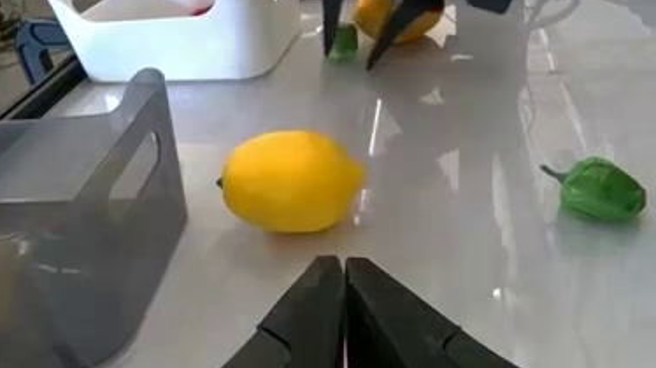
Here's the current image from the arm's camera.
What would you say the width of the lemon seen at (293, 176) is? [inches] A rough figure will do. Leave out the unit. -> 2
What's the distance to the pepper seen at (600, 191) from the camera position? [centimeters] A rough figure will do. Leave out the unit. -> 26
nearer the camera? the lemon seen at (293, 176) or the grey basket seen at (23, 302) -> grey basket
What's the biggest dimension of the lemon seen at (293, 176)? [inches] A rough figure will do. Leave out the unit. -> 3
